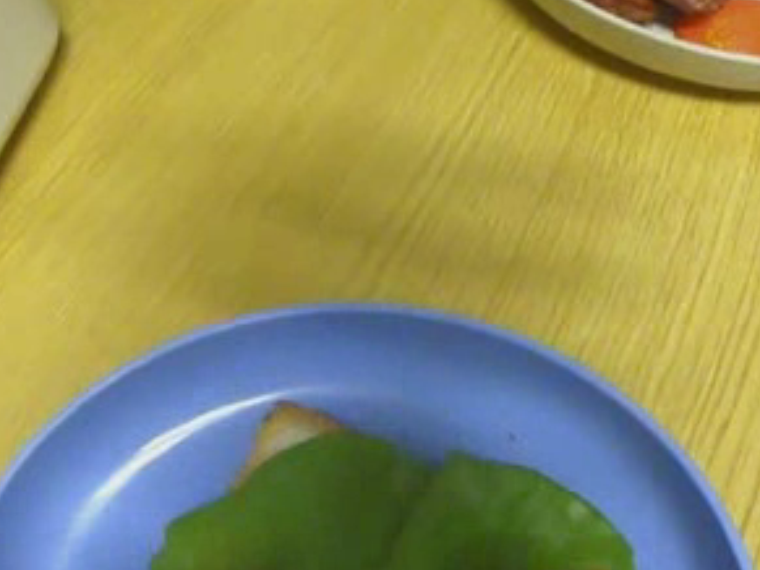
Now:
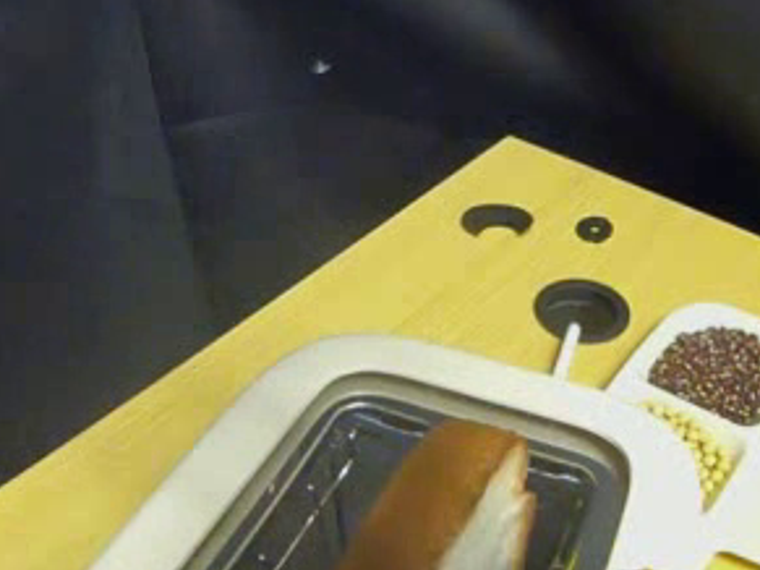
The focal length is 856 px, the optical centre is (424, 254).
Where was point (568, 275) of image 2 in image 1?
out of view
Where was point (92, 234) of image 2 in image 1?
out of view
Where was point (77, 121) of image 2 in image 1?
out of view
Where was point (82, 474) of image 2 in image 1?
out of view
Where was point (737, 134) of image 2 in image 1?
out of view
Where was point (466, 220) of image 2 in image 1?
out of view
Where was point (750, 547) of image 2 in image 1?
out of view
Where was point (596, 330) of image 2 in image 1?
out of view
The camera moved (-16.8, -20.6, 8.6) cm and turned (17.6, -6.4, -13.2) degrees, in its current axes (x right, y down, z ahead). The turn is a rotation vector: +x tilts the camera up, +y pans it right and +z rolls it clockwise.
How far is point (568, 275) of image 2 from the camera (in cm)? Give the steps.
Same point in image 1: out of view, so can't triangulate
Depth by eye ~ 51.0 cm
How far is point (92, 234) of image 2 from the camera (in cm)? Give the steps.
Same point in image 1: out of view, so can't triangulate
Depth by eye ~ 73.9 cm
